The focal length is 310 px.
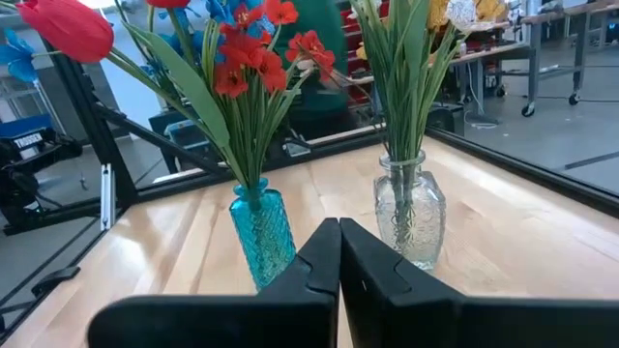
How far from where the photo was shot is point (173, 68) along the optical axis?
0.727ft

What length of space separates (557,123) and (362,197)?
365.0cm

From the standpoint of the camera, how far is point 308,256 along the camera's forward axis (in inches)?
2.92

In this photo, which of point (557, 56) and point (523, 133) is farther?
point (557, 56)

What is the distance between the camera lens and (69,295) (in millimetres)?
435

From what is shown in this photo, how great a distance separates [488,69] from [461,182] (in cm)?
410.9

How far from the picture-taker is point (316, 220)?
48.8cm

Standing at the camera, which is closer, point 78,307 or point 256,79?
point 256,79

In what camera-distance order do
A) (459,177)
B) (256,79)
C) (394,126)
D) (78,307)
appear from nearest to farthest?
(256,79)
(394,126)
(78,307)
(459,177)

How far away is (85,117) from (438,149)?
748 mm

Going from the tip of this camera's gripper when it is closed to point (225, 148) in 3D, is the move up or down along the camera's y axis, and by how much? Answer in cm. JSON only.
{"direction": "up", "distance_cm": 4.2}

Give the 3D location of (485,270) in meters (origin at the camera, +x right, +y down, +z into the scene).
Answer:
(0.178, 0.098, 0.320)

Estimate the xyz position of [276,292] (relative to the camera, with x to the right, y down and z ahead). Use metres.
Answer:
(-0.007, 0.021, 0.057)

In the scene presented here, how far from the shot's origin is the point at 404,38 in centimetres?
26.9

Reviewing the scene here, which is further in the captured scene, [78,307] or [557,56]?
[557,56]

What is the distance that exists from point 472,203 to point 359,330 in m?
0.424

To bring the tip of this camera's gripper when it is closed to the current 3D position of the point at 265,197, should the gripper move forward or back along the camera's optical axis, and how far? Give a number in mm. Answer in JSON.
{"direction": "forward", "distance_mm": 197}

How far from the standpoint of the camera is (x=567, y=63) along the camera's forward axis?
355.9 centimetres

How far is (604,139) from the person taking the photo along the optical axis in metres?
2.599

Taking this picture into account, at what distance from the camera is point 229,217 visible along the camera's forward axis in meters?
0.565

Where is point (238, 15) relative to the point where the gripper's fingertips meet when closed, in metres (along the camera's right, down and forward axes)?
(-0.067, -0.139, 0.126)

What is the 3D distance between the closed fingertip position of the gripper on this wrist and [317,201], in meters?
0.447

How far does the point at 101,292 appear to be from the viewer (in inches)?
16.78

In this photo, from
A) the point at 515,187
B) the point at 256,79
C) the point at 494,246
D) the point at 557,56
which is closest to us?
the point at 256,79

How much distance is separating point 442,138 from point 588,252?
17.10 inches

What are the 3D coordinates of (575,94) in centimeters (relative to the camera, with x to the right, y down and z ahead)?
(308.4, -94.4, 361.0)

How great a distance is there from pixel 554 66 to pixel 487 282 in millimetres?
4401
